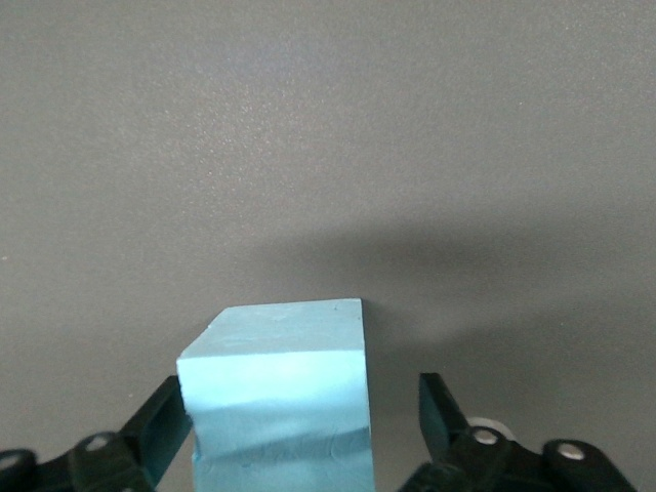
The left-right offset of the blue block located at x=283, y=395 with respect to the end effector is 4 millimetres to the left.
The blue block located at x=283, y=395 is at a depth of 121 millimetres.
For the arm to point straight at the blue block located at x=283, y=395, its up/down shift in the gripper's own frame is 22 millimetres up.
